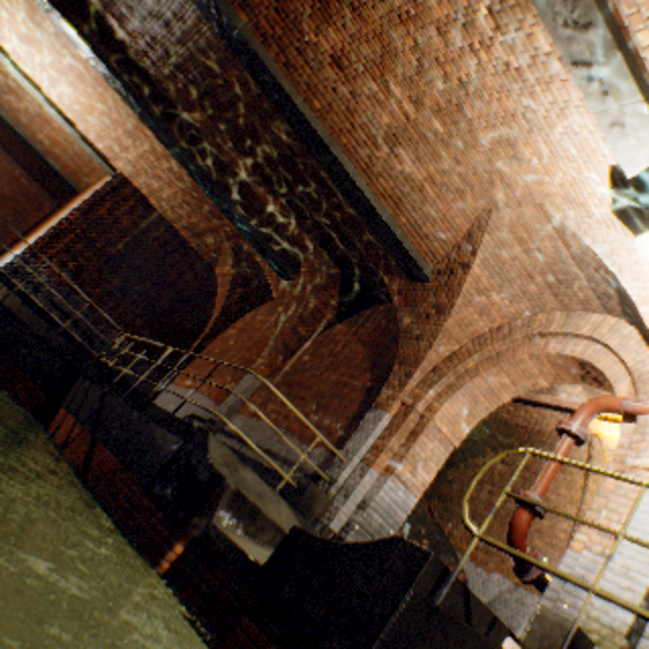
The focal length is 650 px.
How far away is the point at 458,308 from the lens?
10.1 meters

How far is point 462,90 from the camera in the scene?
291 inches

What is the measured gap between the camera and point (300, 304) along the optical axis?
1470 centimetres

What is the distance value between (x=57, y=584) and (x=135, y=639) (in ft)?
6.75

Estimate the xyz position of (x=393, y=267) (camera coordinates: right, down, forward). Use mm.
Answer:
(1274, -1055, 11428)

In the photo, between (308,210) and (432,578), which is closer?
(432,578)

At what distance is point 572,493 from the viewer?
12767 millimetres

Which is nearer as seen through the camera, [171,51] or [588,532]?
[588,532]

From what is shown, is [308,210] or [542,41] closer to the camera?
[542,41]

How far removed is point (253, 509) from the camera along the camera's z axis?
7751mm

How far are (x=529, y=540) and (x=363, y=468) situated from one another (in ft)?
18.1

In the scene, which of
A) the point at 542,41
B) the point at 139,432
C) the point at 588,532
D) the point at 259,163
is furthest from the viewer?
the point at 259,163

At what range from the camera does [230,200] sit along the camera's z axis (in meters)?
14.1

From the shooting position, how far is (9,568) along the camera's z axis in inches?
394

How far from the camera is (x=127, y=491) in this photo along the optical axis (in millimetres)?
9315

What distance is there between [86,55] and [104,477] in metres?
8.05

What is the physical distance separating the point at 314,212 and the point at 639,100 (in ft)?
25.9

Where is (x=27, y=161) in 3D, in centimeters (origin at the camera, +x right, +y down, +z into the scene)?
(-1084, -619, 2518)

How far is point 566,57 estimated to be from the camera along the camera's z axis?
551cm

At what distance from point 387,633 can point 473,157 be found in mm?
5796

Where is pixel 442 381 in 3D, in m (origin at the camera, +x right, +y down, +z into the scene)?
(1.89, 0.85, 10.16)

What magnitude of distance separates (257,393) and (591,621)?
374 inches

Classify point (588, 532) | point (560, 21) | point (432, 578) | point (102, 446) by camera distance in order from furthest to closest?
point (102, 446), point (588, 532), point (560, 21), point (432, 578)
